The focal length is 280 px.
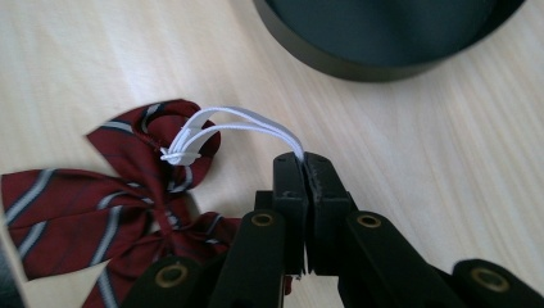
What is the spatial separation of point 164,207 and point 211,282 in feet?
0.324

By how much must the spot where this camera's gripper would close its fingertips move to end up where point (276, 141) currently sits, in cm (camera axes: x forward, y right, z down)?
(5.1, -0.6, -1.4)

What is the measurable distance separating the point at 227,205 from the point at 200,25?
10.9 centimetres

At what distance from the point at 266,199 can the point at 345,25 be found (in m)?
0.125

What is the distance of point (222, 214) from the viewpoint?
6.39 inches

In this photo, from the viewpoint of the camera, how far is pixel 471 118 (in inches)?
6.42

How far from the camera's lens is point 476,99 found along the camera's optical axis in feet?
0.536

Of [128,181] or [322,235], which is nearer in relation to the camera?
[322,235]

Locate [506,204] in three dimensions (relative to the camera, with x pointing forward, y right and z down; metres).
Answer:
(0.161, 0.137, 0.030)

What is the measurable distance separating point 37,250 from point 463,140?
10.07 inches

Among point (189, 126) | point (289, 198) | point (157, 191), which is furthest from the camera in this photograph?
point (157, 191)

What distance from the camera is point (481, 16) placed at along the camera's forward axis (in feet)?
0.524

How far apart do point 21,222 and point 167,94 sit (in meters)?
0.111

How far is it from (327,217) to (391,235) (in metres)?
0.017

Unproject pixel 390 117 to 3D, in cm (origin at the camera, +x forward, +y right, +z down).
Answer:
(16.4, 7.0, -2.1)

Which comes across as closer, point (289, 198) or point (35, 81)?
point (289, 198)

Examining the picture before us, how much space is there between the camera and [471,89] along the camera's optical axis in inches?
6.44

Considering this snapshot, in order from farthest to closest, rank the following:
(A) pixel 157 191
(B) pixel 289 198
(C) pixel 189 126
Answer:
(A) pixel 157 191 → (C) pixel 189 126 → (B) pixel 289 198

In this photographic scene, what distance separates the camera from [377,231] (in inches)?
2.61

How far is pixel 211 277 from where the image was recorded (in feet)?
0.198

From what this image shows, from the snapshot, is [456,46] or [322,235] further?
[456,46]

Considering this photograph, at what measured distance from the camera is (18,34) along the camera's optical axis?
0.168 metres

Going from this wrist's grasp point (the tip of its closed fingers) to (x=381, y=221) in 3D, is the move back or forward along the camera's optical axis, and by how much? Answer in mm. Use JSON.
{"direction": "back", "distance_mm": 42}

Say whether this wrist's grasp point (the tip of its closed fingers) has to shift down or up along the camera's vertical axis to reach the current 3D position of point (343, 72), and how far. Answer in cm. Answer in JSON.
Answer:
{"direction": "up", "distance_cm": 5.1}

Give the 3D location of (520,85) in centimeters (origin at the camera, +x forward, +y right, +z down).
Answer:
(16.3, 14.6, -4.0)

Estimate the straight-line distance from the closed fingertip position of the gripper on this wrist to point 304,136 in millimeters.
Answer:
55

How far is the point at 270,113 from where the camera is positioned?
16.4 cm
